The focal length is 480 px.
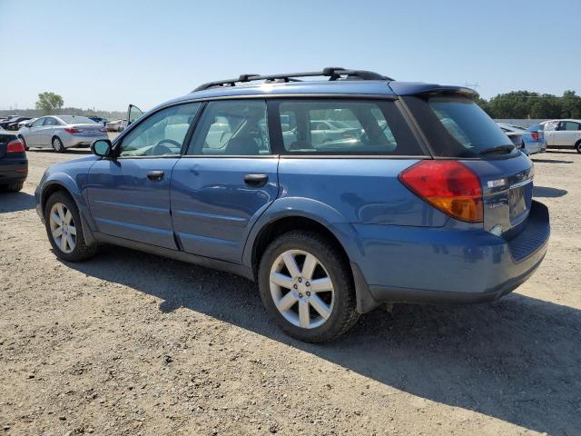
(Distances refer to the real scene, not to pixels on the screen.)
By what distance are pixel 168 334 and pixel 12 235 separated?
13.0 feet

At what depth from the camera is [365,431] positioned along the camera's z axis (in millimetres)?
2406

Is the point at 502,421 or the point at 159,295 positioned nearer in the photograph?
the point at 502,421

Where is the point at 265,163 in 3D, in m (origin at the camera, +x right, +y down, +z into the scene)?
(-0.17, -0.38, 3.35)

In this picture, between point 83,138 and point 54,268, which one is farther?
point 83,138

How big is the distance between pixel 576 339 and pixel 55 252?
487cm

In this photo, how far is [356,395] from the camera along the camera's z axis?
8.88 feet

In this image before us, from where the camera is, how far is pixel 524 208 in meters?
3.22

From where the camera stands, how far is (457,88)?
126 inches

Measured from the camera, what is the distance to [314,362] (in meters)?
3.05

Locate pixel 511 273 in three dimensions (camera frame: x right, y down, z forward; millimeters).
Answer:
(1279, 323, 2777)

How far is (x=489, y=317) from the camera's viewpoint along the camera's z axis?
366cm

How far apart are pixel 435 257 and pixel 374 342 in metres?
0.93

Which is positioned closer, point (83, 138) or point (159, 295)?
point (159, 295)

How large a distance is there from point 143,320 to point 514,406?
257 cm

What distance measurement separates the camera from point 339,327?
3.09 meters

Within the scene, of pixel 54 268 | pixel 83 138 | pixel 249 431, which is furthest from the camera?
pixel 83 138

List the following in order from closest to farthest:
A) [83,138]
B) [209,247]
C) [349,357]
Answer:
[349,357]
[209,247]
[83,138]

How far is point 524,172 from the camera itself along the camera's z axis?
312 cm

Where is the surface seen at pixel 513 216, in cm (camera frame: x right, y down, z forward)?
(137, -1, 296)

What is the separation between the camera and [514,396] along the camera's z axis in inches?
105

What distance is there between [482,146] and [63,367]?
2935mm

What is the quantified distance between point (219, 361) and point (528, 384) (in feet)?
6.09
